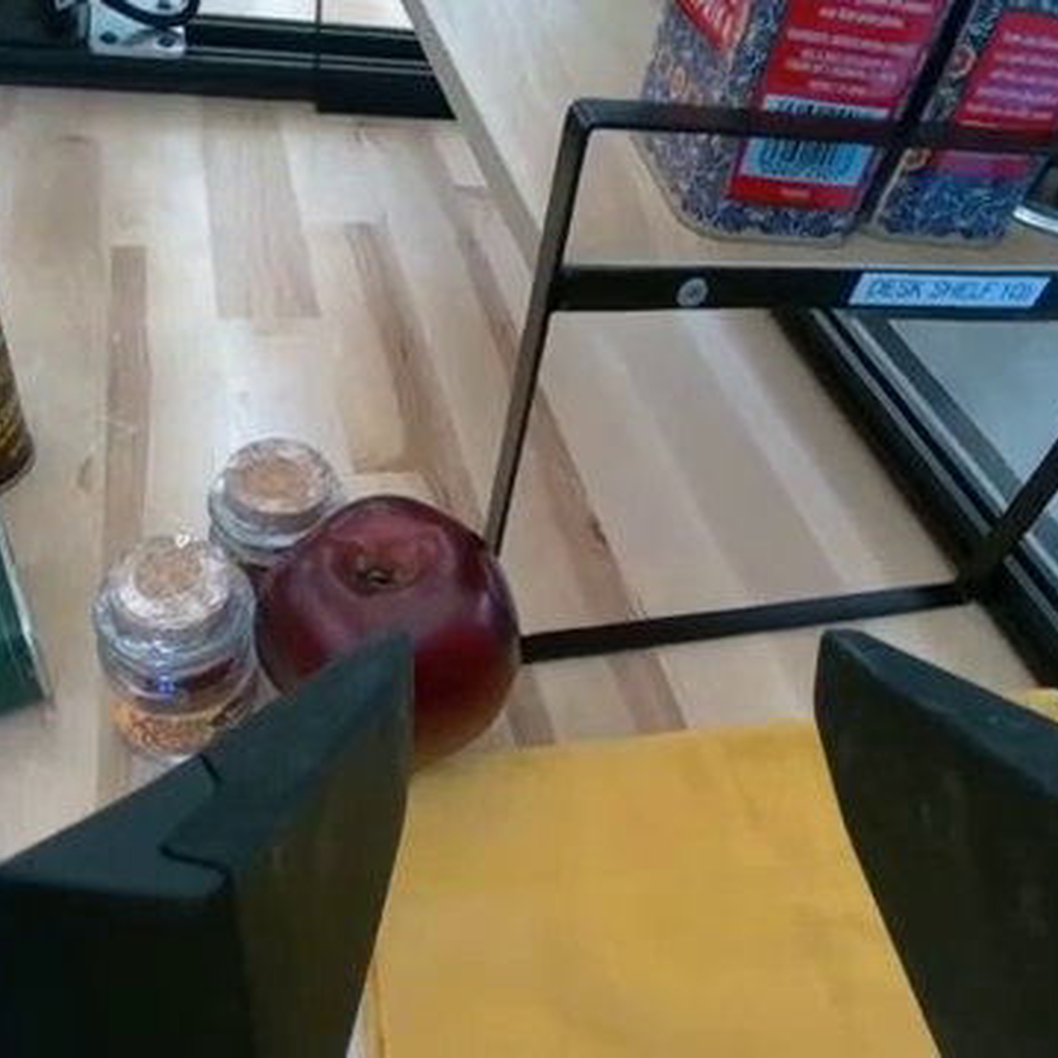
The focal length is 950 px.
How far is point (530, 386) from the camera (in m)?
0.227
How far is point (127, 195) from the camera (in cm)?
46.1
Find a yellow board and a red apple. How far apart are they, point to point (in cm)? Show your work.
Yellow board: at (633, 912), depth ≈ 25.4 cm
Red apple: at (392, 571), depth ≈ 23.6 cm
Offset across the image ≈ 11.1 cm
Depth offset = 25.4 - 23.6 = 1.8 cm
Total distance = √(offset across the image² + depth offset²) = √(11.1² + 1.8²) = 11.2 cm
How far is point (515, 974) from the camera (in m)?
0.238
